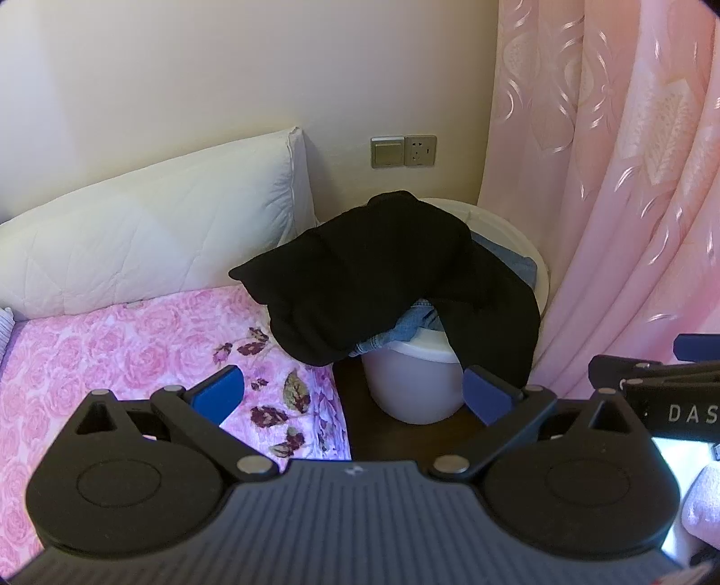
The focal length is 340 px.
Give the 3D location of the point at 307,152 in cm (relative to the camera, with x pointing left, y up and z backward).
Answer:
(11.4, 32.6, -76.7)

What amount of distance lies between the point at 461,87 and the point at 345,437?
862 mm

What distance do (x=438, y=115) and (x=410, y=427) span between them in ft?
2.975

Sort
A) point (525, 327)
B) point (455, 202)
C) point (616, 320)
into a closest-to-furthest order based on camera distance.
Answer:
point (616, 320)
point (525, 327)
point (455, 202)

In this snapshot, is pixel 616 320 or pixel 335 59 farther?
pixel 335 59

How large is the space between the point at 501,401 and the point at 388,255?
0.473 metres

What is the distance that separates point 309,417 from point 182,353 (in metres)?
0.291

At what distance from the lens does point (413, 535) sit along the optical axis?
1.64 inches

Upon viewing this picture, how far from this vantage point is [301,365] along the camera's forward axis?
579 millimetres

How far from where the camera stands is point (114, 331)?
25.39 inches

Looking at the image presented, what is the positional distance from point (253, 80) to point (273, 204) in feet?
0.968

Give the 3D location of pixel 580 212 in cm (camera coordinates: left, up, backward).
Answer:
(-40.2, 13.1, -48.9)

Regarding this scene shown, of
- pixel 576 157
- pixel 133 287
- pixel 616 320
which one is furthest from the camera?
pixel 133 287

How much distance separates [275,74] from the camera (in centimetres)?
61.9

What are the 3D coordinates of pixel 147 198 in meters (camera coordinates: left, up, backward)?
(0.435, 0.185, -0.594)

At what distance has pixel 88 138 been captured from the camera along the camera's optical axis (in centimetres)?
59.4

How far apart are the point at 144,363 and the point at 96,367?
153mm

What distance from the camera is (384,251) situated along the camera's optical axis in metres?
0.565

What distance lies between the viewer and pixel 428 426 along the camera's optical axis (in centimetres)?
99.1

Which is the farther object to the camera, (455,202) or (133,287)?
(455,202)

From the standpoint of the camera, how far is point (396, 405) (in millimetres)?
922

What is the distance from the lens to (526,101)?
0.549 m
